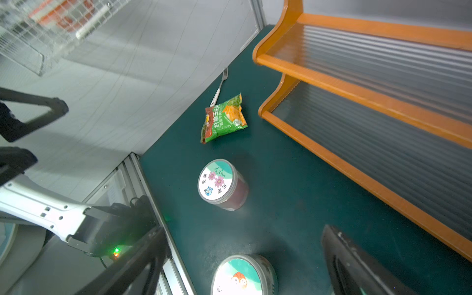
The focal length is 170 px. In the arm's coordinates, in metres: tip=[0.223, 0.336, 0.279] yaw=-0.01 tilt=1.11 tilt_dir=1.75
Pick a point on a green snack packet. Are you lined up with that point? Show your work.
Green snack packet: at (225, 120)
Going straight down, the gripper lands at: (294, 258)
Error right in the picture ~ -0.133 m
Error up in the picture ~ 0.310 m
Picture right, in the arm's axes = (cos(yaw), sin(yaw)) = (cos(-0.01), sin(-0.01)) = (1.000, -0.010)
Picture up, in the arm's axes = (-sin(yaw), cos(yaw)) = (0.010, 1.000)
Move = error right * picture right + error up * picture up = -0.133 * (1.000, -0.010) + 0.310 * (0.010, 1.000) = (-0.130, 0.311) m
Target = tip + move = (0.223, 0.336) + (-0.130, 0.311) = (0.093, 0.647) m
Distance to move = sqrt((-0.130)**2 + 0.311**2) = 0.337 m
Lined up (within 0.02 m)? 0.337 >= 0.02, so no
